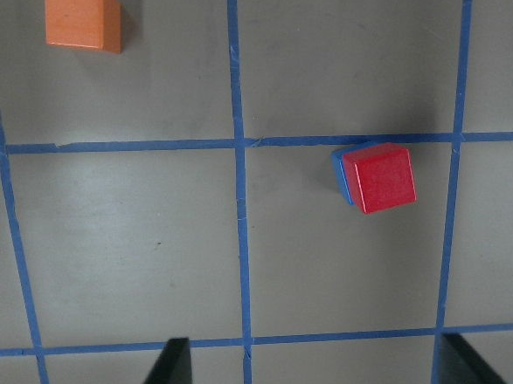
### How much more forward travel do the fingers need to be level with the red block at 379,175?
It's 19.9 centimeters.

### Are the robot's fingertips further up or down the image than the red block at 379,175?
In the image, the robot's fingertips appear further down.

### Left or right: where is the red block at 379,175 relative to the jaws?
Right, I think.

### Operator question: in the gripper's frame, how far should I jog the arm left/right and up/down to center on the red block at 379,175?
The gripper should go 7.2 centimeters right and 5.5 centimeters up.

